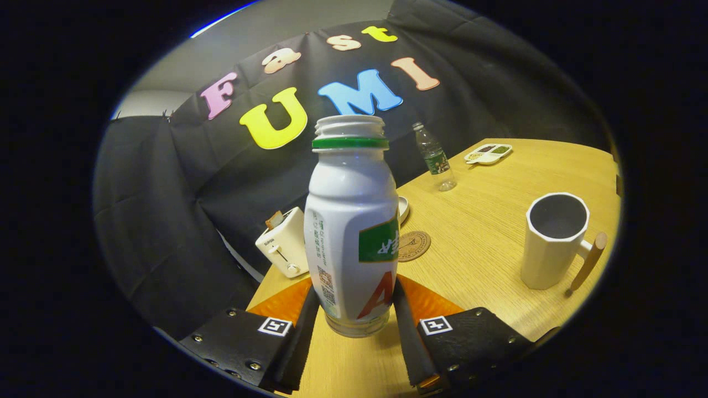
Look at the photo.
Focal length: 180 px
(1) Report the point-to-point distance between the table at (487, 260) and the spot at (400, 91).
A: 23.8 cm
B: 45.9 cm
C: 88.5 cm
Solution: C
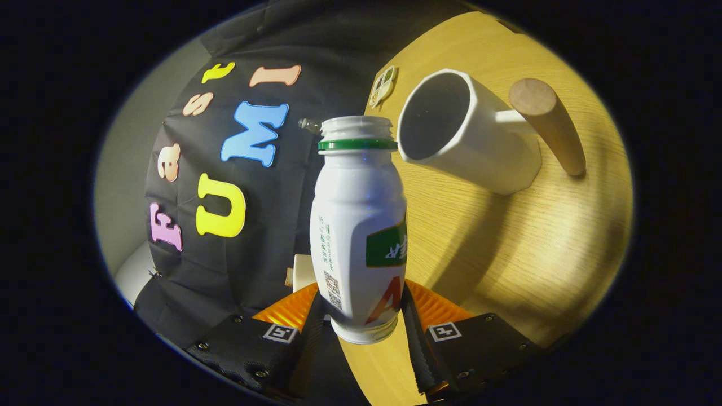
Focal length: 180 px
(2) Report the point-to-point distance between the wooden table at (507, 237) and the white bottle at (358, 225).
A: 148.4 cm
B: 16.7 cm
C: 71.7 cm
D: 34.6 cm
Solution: B
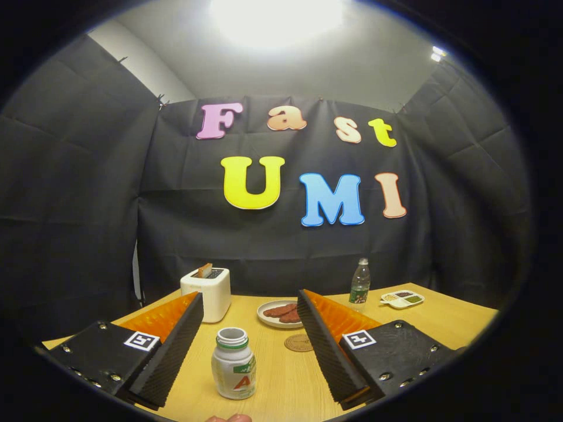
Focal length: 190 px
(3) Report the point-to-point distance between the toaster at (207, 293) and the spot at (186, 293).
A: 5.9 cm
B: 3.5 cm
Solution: A
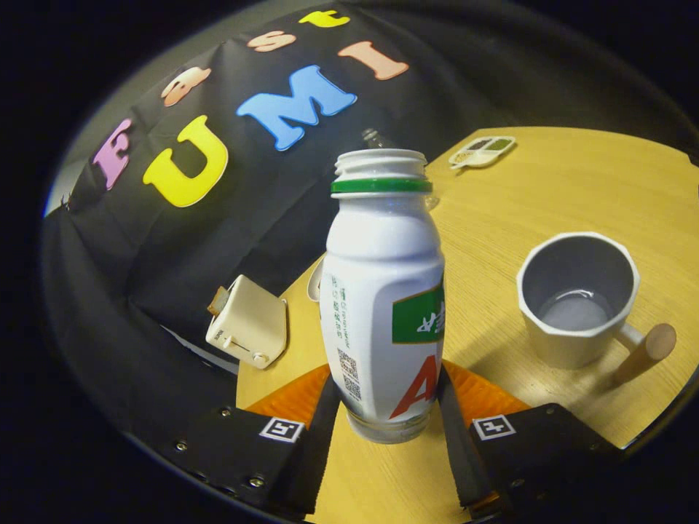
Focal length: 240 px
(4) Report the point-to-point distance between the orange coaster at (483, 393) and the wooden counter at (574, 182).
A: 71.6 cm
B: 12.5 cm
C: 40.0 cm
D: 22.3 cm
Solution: C
